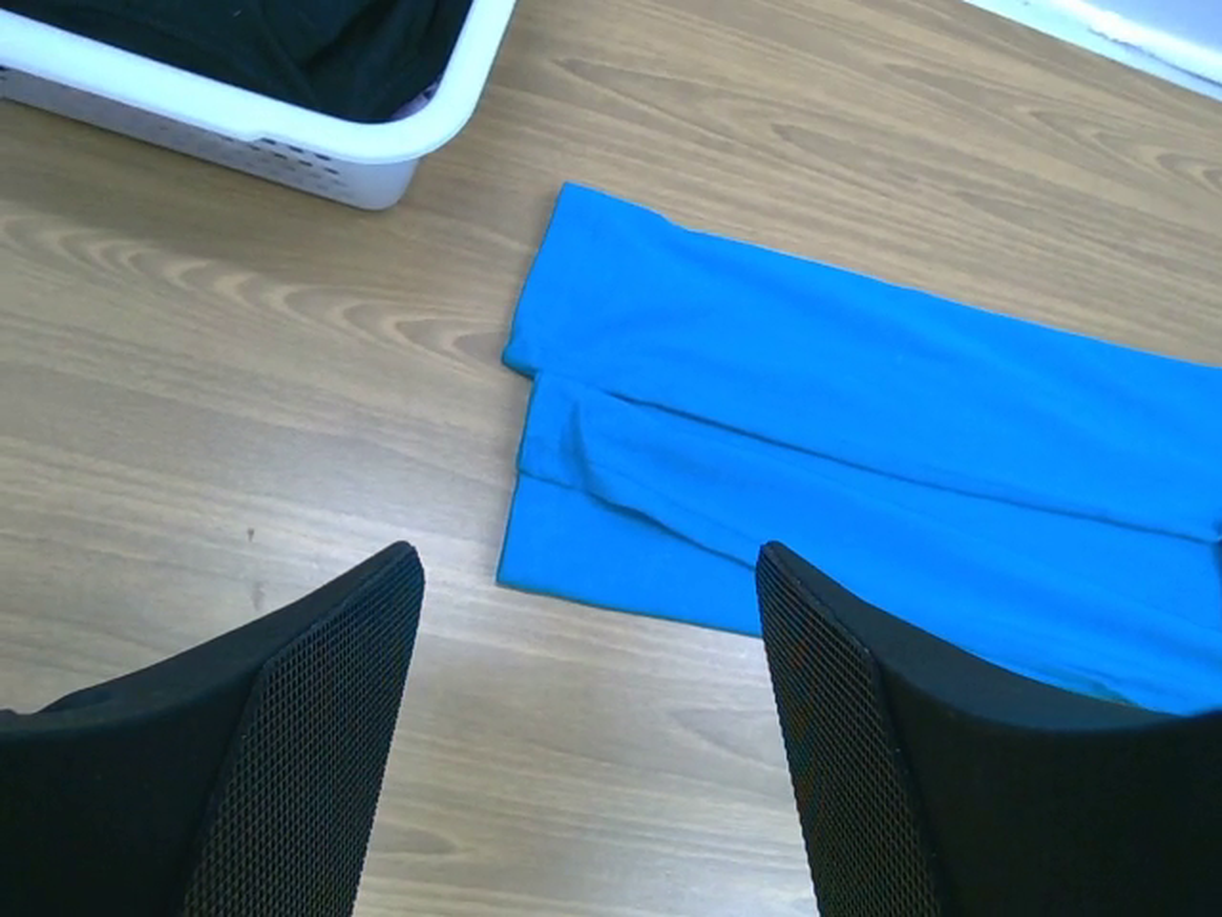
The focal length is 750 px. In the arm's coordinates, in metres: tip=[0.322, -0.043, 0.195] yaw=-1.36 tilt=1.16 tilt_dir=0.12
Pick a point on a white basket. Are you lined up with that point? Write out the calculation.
White basket: pixel (58, 71)
Where the gripper would land if lowered straight down: (513, 616)
Gap right in the picture ≈ -0.155 m
Gap up in the picture ≈ 0.157 m
Picture right, in the arm's axes = (cos(yaw), sin(yaw)) = (cos(-1.36), sin(-1.36)) = (0.209, -0.978)
Picture up, in the arm's axes = (-sin(yaw), cos(yaw)) = (0.978, 0.209)
Move = gap right · picture right + gap up · picture up = -0.155 · (0.209, -0.978) + 0.157 · (0.978, 0.209) = (0.121, 0.184) m
Target = tip + move = (0.322, -0.043) + (0.121, 0.184) = (0.443, 0.141) m
Distance to move = √(0.121² + 0.184²) = 0.220 m
Lined up (within 0.02 m)? 0.220 ≥ 0.02, so no
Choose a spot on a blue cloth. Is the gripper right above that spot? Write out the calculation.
Blue cloth: pixel (1003, 478)
Where the gripper would land if lowered straight down: (513, 616)
Gap right in the picture ≈ 0.253 m
Gap up in the picture ≈ 0.073 m
Picture right, in the arm's axes = (cos(yaw), sin(yaw)) = (cos(-1.36), sin(-1.36)) = (0.209, -0.978)
Picture up, in the arm's axes = (-sin(yaw), cos(yaw)) = (0.978, 0.209)
Move = gap right · picture right + gap up · picture up = 0.253 · (0.209, -0.978) + 0.073 · (0.978, 0.209) = (0.124, -0.232) m
Target = tip + move = (0.322, -0.043) + (0.124, -0.232) = (0.446, -0.275) m
Distance to move = √(0.124² + (-0.232)²) = 0.263 m
Lined up (within 0.02 m)? 0.263 ≥ 0.02, so no
